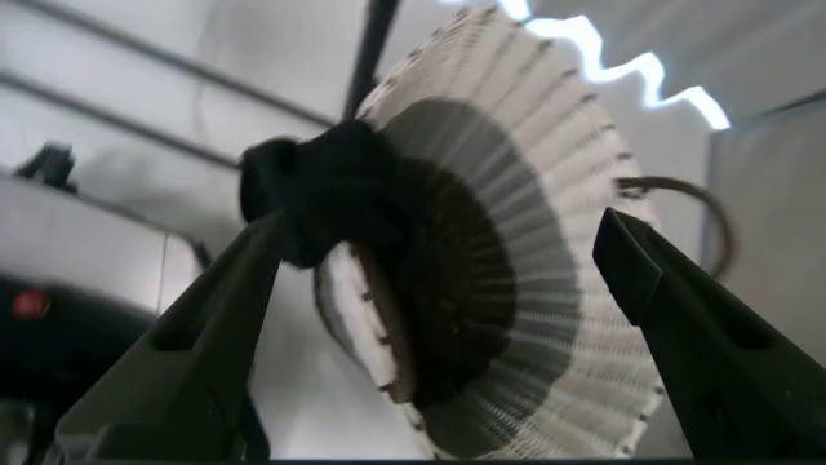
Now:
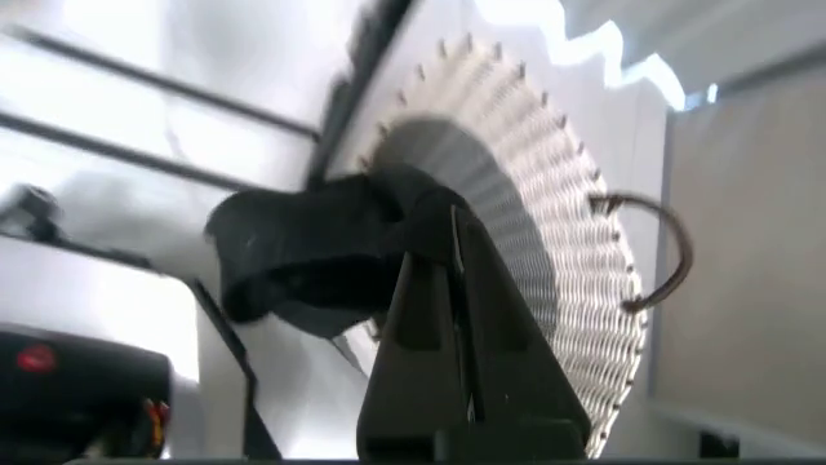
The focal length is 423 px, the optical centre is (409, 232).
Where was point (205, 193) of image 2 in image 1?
[226, 176]
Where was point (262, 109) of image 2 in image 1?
[288, 101]
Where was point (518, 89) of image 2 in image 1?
[541, 64]
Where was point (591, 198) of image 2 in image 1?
[621, 182]
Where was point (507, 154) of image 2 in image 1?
[529, 142]
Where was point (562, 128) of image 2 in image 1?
[587, 104]
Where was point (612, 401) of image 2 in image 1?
[638, 411]
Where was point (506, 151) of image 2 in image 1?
[527, 139]
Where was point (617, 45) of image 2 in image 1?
[655, 63]
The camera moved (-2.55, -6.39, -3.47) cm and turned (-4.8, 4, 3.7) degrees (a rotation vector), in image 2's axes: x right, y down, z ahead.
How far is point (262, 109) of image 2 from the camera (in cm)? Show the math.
Same point in image 1: (288, 101)
Lens distortion: small
Without the rotation = (288, 101) rotated by (4.8, -4, -3.7) degrees = (241, 67)
Disparity in y = 67 - 109 = -42 px
Pixels from centre = 67 - 232 = -165 px
Depth = (focal length * move down - pixels from centre * move ahead) / disparity = (423 * (-6.39) - (-165) * (-3.47)) / (-42) = (-2702.97 - 572.55) / (-42) = -3275.52 / (-42) = 78.0 cm
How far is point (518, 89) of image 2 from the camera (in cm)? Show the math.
Same point in image 1: (541, 64)
Lens distortion: small
Without the rotation = (541, 64) rotated by (4.8, -4, -3.7) degrees = (501, 18)
Disparity in y = 18 - 89 = -71 px
Pixels from centre = 18 - 232 = -214 px
Depth = (focal length * move down - pixels from centre * move ahead) / disparity = (423 * (-6.39) - (-214) * (-3.47)) / (-71) = (-2702.97 - 742.58) / (-71) = -3445.55 / (-71) = 48.5 cm
